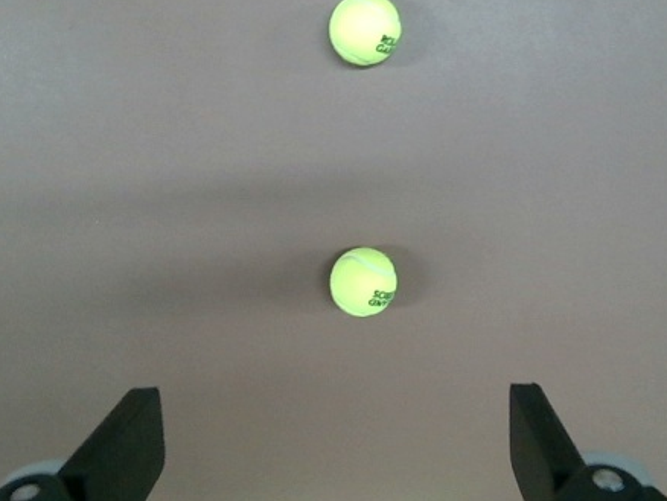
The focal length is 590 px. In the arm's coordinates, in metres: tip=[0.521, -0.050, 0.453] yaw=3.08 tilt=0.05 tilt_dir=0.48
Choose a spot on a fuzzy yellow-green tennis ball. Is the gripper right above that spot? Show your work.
Fuzzy yellow-green tennis ball: pixel (363, 29)
Where the gripper would land: (380, 174)
Error right in the picture ≈ -0.013 m
Error up in the picture ≈ 0.142 m
Picture right, in the arm's axes = (cos(yaw), sin(yaw)) = (cos(3.08), sin(3.08)) = (-0.998, 0.062)
Picture up, in the arm's axes = (-sin(yaw), cos(yaw)) = (-0.062, -0.998)
Move = error right · picture right + error up · picture up = -0.013 · (-0.998, 0.062) + 0.142 · (-0.062, -0.998) = (0.004, -0.143) m
New position = tip + move = (0.521, -0.050) + (0.004, -0.143) = (0.525, -0.193) m
Distance to move = √(0.004² + (-0.143)²) = 0.143 m
Lined up (within 0.02 m)? 0.143 ≥ 0.02, so no
